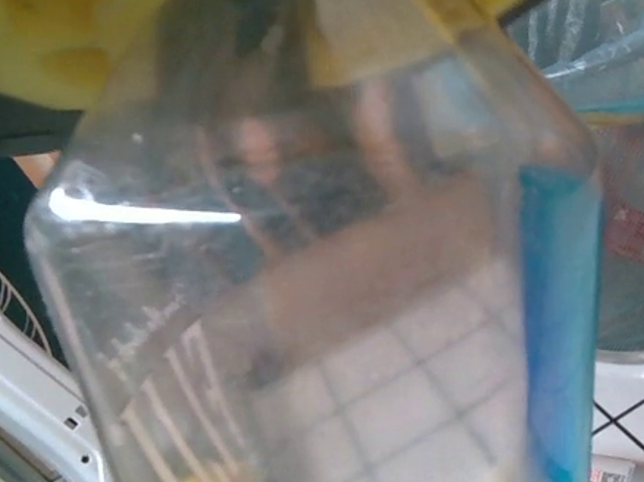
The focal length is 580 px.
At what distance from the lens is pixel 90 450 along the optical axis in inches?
15.73

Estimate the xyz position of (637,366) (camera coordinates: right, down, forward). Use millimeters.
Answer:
(278, 111, 481)

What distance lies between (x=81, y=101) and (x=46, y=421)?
1.277 feet

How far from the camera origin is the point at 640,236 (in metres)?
0.41

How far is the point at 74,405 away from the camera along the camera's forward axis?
0.41m

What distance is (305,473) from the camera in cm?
5.6

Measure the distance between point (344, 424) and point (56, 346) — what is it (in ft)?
2.36

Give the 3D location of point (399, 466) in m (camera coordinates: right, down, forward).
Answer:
(0.008, 0.022, 0.055)

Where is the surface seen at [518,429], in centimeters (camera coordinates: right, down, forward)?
(1.9, 1.9, 5.5)

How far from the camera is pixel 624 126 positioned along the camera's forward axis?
1.182 feet

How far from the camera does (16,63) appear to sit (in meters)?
0.06

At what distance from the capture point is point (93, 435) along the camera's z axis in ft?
1.33

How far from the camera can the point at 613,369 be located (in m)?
0.49

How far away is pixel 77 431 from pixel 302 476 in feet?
1.30

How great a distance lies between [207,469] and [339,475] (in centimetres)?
1.4

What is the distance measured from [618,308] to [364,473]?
1.552ft

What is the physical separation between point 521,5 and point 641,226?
1.282ft

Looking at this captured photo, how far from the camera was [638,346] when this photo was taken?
18.63 inches
